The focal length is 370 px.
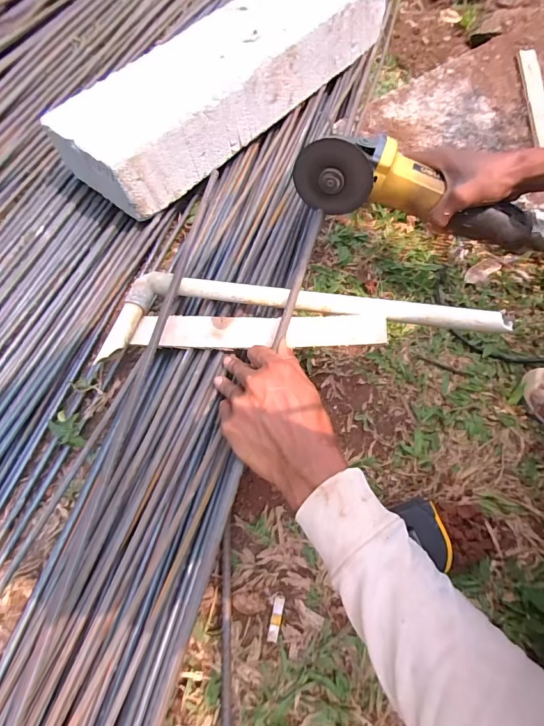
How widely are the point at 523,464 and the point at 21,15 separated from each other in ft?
4.464

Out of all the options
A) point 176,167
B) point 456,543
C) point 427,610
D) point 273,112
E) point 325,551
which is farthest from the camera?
point 273,112

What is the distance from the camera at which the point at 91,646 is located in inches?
12.41

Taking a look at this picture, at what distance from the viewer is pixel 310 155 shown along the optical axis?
415 mm

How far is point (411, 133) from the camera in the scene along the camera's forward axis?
23.73 inches

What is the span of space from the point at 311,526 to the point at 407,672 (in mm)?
95

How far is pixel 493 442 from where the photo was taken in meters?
0.465

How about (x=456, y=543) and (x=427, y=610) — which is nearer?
(x=427, y=610)

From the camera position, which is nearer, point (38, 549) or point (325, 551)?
point (325, 551)

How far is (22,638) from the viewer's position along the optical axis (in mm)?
332

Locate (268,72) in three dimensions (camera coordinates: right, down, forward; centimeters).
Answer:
(-0.6, -44.6, 54.6)

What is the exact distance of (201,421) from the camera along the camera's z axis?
15.56 inches

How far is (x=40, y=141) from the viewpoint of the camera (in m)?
0.667

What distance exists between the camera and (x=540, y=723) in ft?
0.646

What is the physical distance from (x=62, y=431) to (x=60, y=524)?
99 mm

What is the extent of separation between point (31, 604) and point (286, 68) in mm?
755

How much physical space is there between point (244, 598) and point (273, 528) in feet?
0.234

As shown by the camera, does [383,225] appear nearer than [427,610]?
No

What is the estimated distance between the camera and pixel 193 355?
16.79 inches

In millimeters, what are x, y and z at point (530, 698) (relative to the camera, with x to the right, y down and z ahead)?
(137, 177, 206)

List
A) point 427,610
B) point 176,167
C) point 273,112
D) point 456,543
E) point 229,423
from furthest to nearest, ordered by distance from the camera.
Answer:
point 273,112 → point 176,167 → point 456,543 → point 229,423 → point 427,610

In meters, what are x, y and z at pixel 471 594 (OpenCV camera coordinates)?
(0.210, 0.242, 0.404)

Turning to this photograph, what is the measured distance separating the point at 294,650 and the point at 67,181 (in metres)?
0.742
